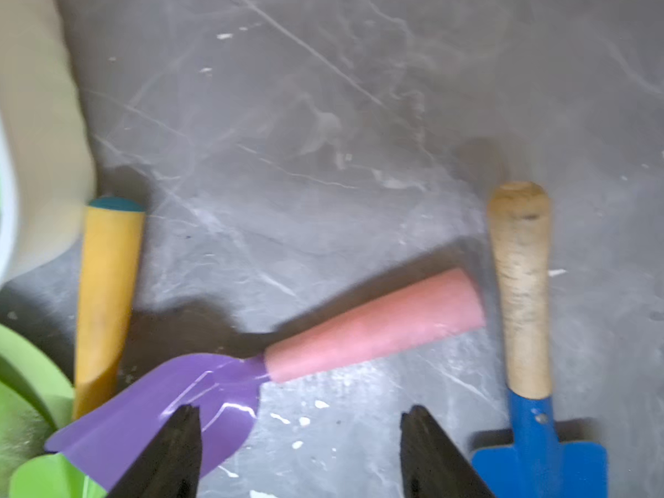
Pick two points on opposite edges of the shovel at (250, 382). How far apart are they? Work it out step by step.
Real span ≈ 19.8 cm
Edges: (84, 472), (461, 270)
Span in the image = √((461 - 84)² + (472 - 270)²) = 428 px
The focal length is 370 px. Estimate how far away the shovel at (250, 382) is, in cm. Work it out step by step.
Distance from the camera = focal length · real span / span in the image = 370 · 19.8 / 428 = 17.1 cm
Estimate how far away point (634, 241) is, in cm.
17.3
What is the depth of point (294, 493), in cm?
20.5
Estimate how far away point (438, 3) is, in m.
0.170
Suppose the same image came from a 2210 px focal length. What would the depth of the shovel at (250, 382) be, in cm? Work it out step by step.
Distance from the camera = focal length · real span / span in the image = 2210 · 19.8 / 428 = 102.2 cm
